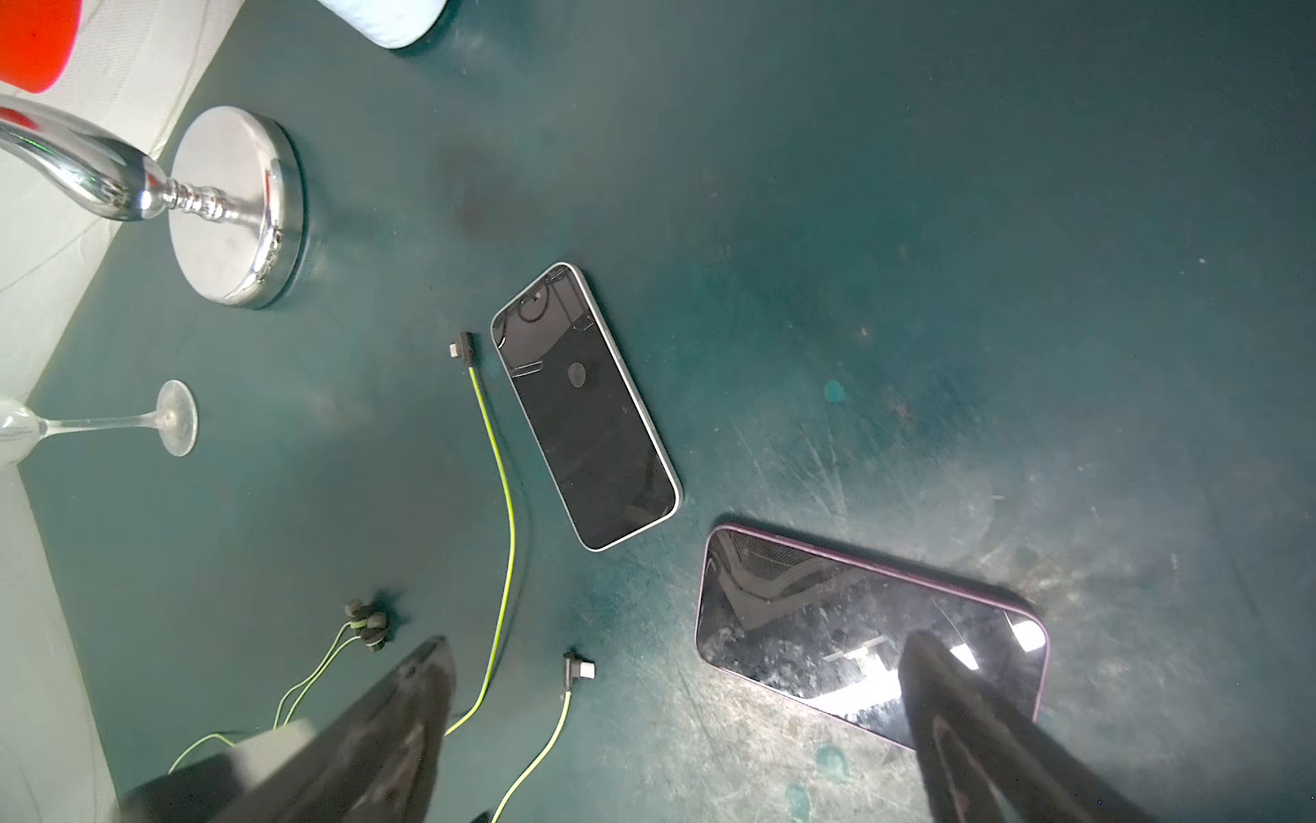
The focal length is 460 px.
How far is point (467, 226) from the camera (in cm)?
30.8
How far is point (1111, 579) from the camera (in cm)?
18.4
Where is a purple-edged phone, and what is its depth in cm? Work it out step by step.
Location: (811, 615)
Opposite edges: (847, 720), (889, 566)
Apparent size = √((889 − 847)² + (720 − 566)²) = 160 px
Real size ≈ 7.4 cm
Distance from the camera = focal length × real size / apparent size = 460 × 7.4 / 160 = 21.3 cm
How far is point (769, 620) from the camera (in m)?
0.235
